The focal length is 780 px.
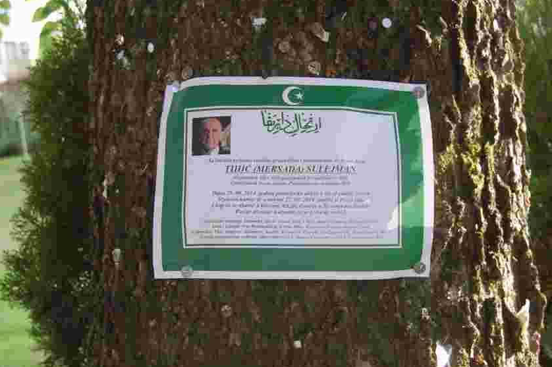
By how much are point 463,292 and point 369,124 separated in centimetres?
42

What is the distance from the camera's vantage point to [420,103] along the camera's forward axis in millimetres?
1644

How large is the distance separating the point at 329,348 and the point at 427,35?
69cm

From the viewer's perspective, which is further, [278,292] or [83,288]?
[83,288]

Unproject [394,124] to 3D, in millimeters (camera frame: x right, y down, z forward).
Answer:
(246, -121, 1617)

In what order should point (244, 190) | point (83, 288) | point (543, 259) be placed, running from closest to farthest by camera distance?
1. point (244, 190)
2. point (83, 288)
3. point (543, 259)

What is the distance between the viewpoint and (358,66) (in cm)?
163

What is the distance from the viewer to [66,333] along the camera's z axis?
7.24ft

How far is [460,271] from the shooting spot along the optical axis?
1.69 meters

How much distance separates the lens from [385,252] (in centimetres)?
160

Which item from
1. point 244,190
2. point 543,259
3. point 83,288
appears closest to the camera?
point 244,190

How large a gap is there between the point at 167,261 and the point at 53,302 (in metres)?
0.71

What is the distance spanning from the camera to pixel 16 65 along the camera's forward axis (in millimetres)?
25138

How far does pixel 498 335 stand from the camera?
5.71 feet

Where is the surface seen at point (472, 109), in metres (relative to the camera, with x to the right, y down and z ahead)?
(0.44, -0.17, 1.73)

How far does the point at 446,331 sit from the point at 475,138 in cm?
43

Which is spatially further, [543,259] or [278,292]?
[543,259]

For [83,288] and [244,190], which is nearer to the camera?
[244,190]

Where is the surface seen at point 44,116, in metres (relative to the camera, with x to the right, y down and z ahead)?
(-0.66, -0.19, 2.24)

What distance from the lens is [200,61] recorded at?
1646mm

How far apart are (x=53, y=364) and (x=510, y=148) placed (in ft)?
4.50

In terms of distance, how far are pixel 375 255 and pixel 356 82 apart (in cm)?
36

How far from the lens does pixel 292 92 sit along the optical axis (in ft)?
5.27
